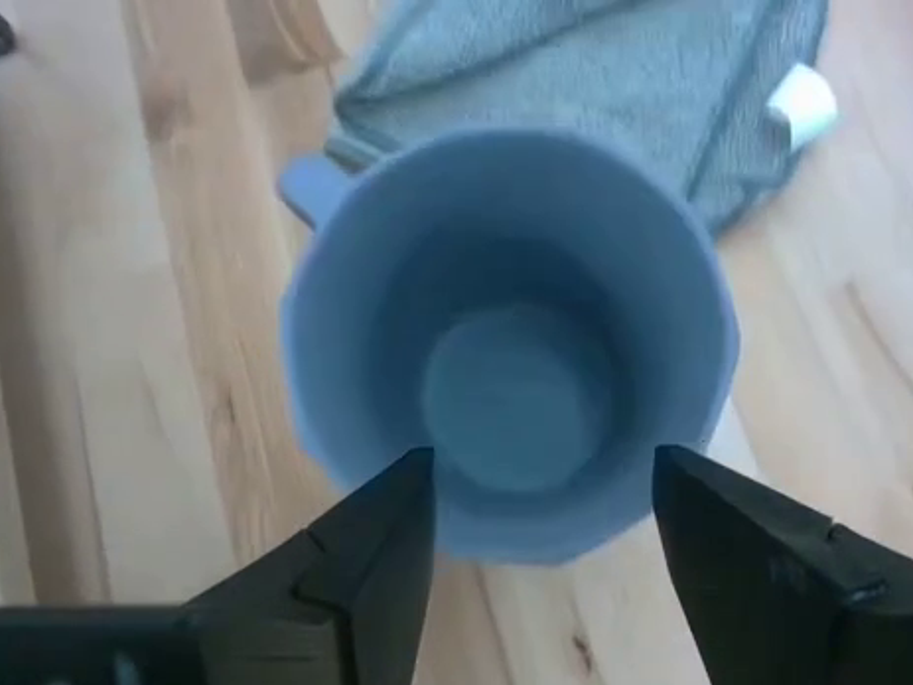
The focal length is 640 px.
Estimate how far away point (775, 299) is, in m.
0.221
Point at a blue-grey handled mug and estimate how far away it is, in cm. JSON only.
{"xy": [509, 334], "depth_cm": 19.4}
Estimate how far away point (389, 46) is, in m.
0.222
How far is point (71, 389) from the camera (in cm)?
23.3
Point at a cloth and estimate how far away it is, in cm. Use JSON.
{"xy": [649, 76], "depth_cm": 22.9}
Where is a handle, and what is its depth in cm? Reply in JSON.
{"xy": [316, 180], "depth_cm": 15.2}
